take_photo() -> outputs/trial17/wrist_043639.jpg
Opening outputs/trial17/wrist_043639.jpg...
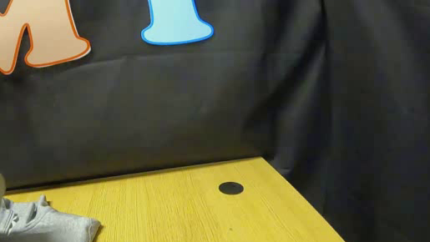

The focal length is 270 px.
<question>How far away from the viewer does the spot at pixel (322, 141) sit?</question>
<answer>approximately 739 millimetres</answer>
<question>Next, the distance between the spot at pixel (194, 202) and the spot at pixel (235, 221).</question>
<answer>approximately 99 millimetres</answer>
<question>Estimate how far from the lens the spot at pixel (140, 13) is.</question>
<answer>approximately 577 millimetres</answer>
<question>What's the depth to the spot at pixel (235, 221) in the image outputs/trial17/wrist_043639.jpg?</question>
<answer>approximately 449 millimetres</answer>
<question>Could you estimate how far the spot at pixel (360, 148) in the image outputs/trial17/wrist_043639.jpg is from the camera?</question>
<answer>approximately 630 millimetres</answer>
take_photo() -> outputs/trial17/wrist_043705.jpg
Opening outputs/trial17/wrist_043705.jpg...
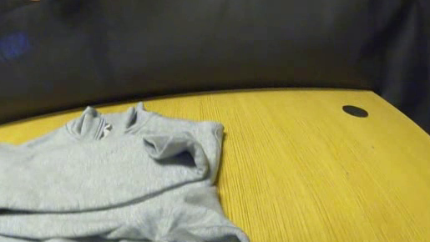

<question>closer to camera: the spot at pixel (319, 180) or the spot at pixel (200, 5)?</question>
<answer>the spot at pixel (319, 180)</answer>
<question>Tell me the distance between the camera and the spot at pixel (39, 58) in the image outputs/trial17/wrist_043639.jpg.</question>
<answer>approximately 521 millimetres</answer>
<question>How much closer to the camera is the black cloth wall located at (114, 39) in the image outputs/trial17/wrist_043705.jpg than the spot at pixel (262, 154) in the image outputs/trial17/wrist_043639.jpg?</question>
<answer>189 millimetres</answer>
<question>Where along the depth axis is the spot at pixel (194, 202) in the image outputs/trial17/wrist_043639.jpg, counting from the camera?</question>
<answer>approximately 507 millimetres</answer>
